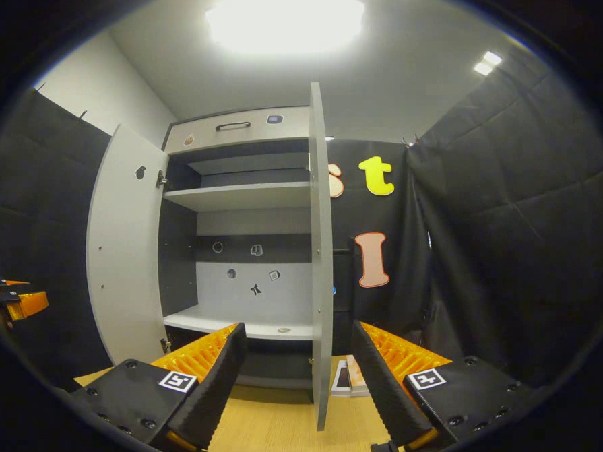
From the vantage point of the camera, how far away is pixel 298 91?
1592 mm

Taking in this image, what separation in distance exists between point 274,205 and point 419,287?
35.13 inches

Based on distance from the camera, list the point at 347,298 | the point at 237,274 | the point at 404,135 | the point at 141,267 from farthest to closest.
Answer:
the point at 404,135 > the point at 347,298 > the point at 237,274 > the point at 141,267

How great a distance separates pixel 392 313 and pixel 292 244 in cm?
73.8

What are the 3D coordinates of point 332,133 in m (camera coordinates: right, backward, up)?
(0.223, -1.420, 0.758)

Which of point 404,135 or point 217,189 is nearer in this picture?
point 217,189

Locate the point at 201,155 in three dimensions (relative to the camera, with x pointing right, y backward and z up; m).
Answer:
(-0.331, -0.636, 0.271)

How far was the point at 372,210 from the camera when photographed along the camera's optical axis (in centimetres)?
116.3

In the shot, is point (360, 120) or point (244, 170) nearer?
point (244, 170)

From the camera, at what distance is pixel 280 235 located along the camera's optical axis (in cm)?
82.1

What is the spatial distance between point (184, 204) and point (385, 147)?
1.223 meters

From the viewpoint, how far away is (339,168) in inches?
48.78

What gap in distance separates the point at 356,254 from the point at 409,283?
358 mm

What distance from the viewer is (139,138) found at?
447 millimetres

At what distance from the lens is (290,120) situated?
592 mm

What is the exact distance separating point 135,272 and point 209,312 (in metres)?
0.335

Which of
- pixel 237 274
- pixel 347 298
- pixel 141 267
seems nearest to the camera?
pixel 141 267

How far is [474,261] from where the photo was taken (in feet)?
2.271

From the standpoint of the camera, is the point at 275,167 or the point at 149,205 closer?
the point at 149,205

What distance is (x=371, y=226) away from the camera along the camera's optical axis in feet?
3.744

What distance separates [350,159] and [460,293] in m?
1.036

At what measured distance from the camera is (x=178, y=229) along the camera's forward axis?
0.681 metres

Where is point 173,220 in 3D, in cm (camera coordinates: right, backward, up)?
(-44.0, -65.5, 2.5)
